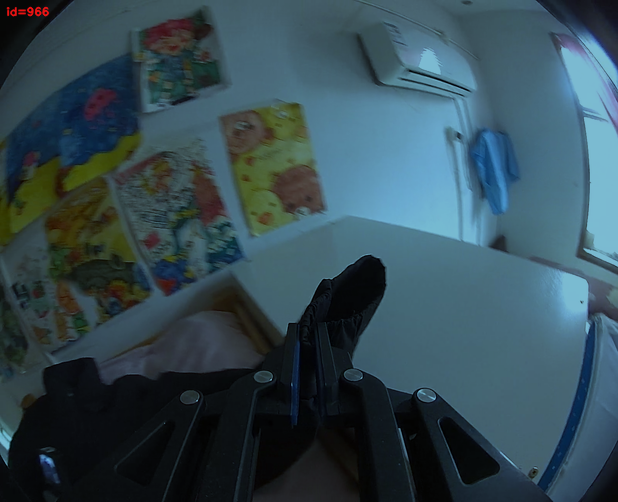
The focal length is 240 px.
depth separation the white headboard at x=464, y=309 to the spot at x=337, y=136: 38.1 cm
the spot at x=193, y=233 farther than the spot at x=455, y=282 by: 23.1 cm
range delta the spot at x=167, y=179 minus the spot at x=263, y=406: 43.4 cm
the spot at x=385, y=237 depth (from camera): 55.7 cm
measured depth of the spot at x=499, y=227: 143.6 cm
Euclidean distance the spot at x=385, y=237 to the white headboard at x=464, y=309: 30.0 cm
